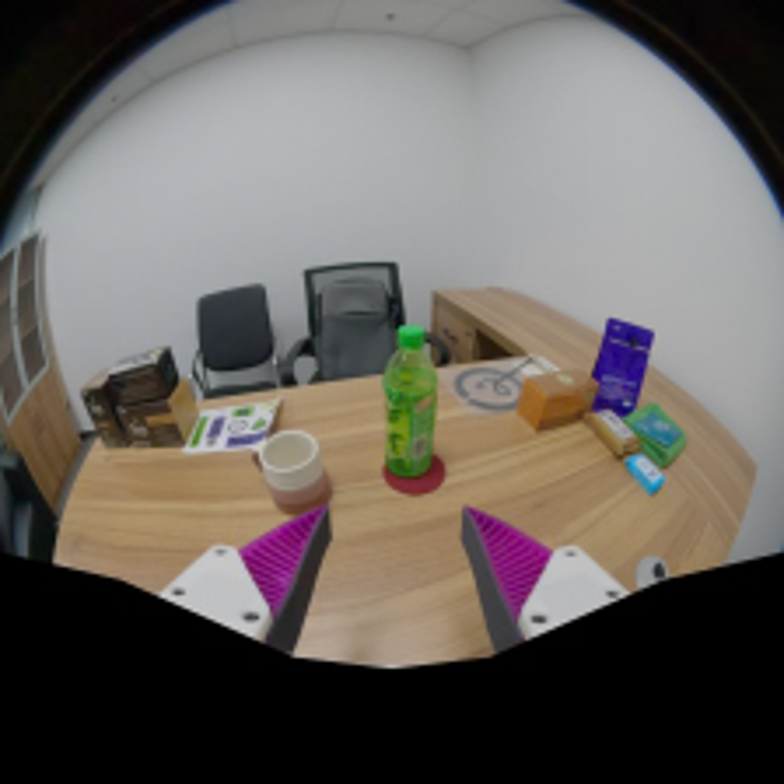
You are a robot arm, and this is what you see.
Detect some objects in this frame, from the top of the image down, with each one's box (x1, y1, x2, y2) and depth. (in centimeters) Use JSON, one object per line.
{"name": "black office chair", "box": [280, 262, 452, 385], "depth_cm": 116.3}
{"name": "black office chair", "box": [192, 284, 276, 399], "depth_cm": 127.6}
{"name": "wooden cabinet", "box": [430, 290, 518, 364], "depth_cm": 114.6}
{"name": "purple pouch", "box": [592, 318, 654, 416], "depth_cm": 46.1}
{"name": "green plastic bottle", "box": [382, 326, 438, 480], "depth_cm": 33.7}
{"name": "dark brown box", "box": [108, 346, 178, 406], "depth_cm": 37.9}
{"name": "brown snack package", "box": [518, 371, 598, 430], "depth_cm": 45.0}
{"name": "dark brown box", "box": [116, 378, 200, 448], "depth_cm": 42.1}
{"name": "white and purple booklet", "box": [182, 399, 280, 455], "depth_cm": 50.0}
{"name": "brown snack package", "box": [584, 410, 640, 458], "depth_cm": 43.7}
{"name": "white and pink mug", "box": [252, 430, 332, 514], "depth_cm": 38.7}
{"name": "red round coaster", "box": [382, 455, 444, 494], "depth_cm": 41.2}

